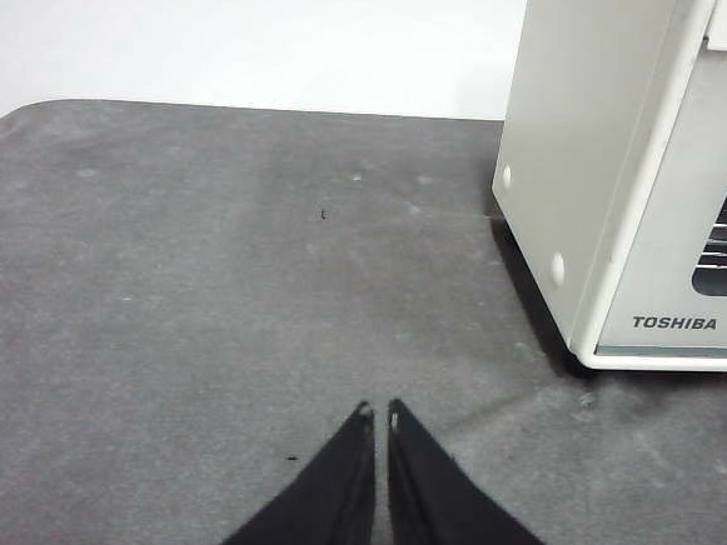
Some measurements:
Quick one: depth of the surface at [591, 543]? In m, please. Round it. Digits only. 0.23
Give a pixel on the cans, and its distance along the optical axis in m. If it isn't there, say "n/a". n/a
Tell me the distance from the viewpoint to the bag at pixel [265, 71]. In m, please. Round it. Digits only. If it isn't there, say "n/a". n/a
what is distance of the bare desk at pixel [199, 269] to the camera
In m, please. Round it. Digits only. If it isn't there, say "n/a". 0.39
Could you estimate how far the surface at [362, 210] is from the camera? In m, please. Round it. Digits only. 0.47
